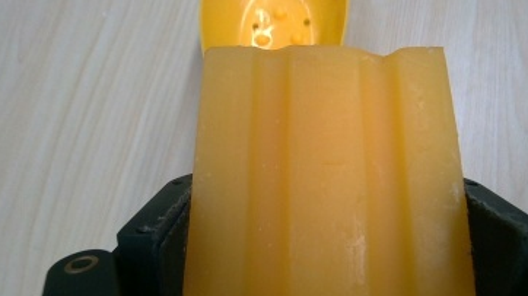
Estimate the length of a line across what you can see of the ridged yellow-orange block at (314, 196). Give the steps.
Real span ≈ 6.5 cm
Edge pixels: (193, 196), (463, 196)
Span in the image = 463 - 193 = 270 px
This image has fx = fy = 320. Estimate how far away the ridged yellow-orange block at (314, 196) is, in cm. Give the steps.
Distance from the camera = focal length * real span / span in the image = 320 * 6.5 / 270 = 7.7 cm
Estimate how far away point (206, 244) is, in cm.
7.5
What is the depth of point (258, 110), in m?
0.08
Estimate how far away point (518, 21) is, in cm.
21.0
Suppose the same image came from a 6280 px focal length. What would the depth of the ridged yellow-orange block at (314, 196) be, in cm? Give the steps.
Distance from the camera = focal length * real span / span in the image = 6280 * 6.5 / 270 = 151.2 cm
